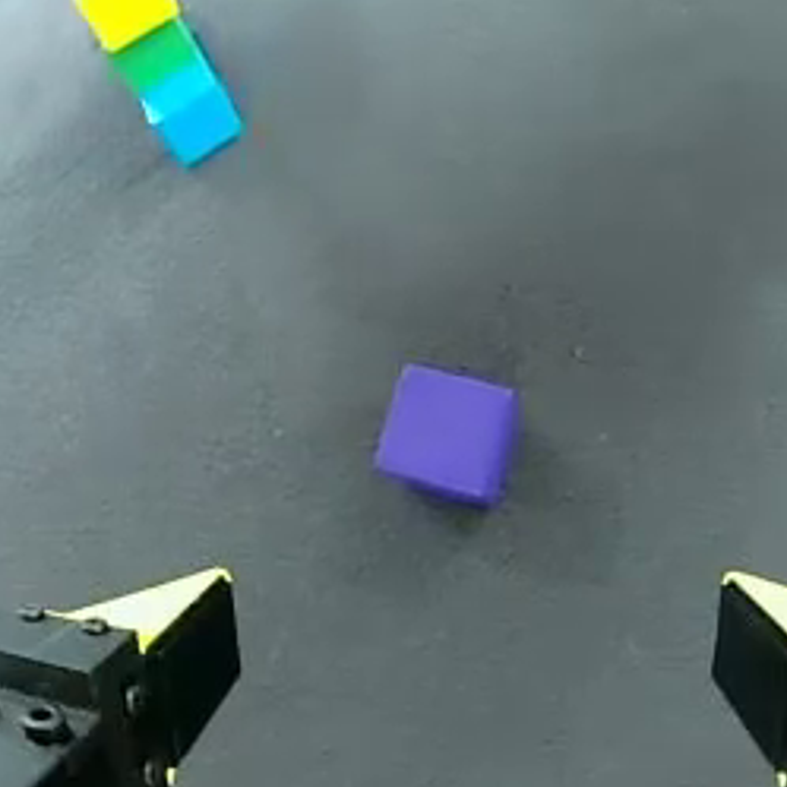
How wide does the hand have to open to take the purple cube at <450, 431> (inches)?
The purple cube at <450, 431>: about 1.3 in.
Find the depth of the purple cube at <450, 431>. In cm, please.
I'd say 17.3 cm.
